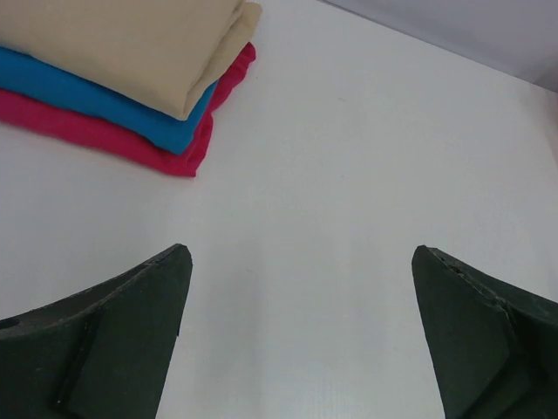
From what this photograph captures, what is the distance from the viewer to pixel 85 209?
1.037ft

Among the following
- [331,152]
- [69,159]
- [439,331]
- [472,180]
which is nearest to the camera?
[439,331]

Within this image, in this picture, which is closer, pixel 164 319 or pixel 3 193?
pixel 164 319

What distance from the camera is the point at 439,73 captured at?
0.56 metres

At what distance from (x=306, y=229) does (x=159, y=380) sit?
0.851 feet

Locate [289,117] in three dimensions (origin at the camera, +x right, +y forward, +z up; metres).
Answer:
(0.013, 0.426, 0.104)

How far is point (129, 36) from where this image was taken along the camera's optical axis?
29.5 centimetres

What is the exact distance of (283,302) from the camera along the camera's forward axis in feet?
1.08

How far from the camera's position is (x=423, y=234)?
41.2 cm

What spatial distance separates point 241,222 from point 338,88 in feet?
0.76

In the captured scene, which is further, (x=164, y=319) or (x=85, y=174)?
(x=85, y=174)

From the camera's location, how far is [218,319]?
1.015ft

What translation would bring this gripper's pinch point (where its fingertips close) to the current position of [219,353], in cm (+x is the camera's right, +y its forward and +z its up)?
(-5.7, 15.0, -9.3)

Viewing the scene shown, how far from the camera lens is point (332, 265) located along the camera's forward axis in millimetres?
361

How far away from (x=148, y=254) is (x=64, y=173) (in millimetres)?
96

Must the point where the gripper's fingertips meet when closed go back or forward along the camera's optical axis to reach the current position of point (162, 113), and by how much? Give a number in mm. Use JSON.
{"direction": "forward", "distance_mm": 141}

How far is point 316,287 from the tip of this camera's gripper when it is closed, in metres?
0.21

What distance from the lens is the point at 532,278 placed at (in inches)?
17.13

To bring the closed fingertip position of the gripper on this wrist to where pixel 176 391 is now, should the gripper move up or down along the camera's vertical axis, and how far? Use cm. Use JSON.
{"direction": "down", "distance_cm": 11.2}

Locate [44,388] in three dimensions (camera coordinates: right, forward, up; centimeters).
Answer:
(-4.0, 6.9, -3.1)

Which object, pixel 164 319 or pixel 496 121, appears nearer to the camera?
pixel 164 319

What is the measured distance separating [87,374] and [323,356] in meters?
0.27

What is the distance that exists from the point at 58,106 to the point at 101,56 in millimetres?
61

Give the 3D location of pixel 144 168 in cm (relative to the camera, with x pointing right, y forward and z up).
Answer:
(-11.8, 34.6, 3.7)

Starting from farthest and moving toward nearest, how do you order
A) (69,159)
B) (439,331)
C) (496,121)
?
(496,121)
(69,159)
(439,331)

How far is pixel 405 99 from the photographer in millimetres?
506

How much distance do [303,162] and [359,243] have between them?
105 millimetres
